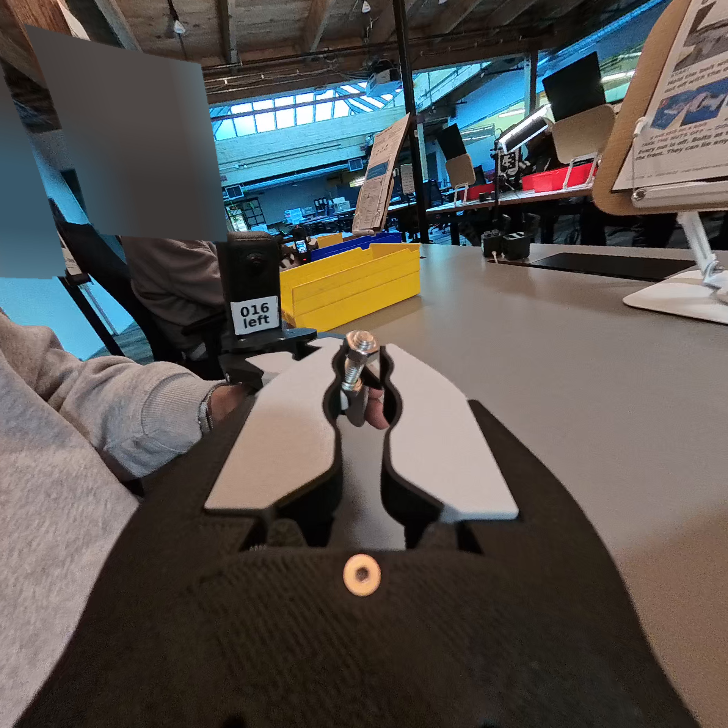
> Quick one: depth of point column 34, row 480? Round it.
The depth is 9 in.
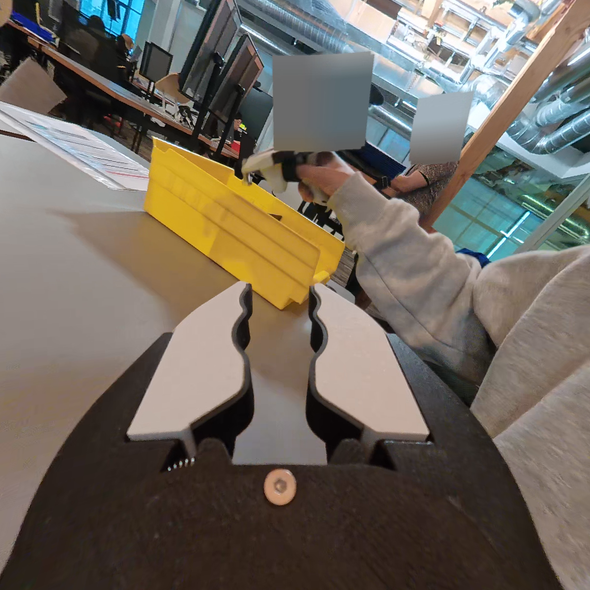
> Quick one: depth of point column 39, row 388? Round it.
The depth is 5 in.
